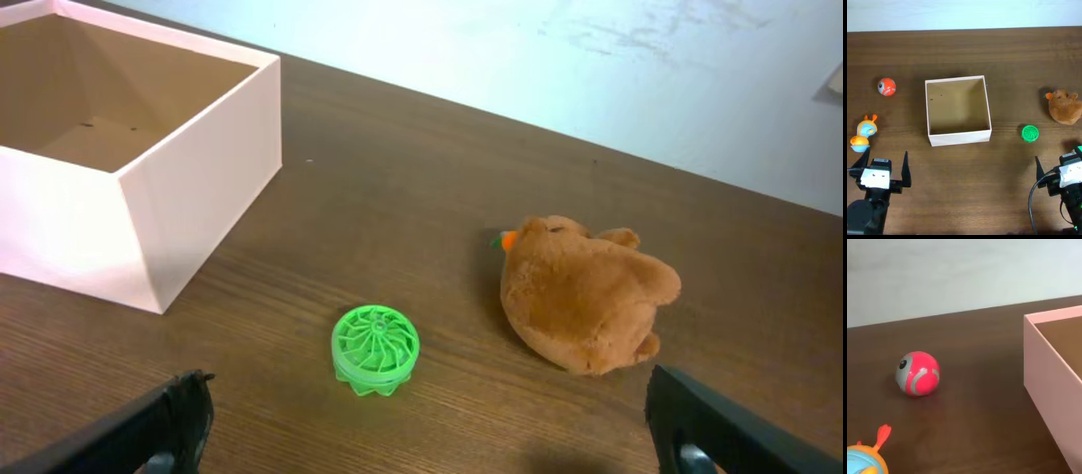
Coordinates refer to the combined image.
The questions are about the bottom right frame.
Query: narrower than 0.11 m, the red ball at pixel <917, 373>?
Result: yes
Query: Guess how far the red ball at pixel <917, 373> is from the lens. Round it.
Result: 0.38 m
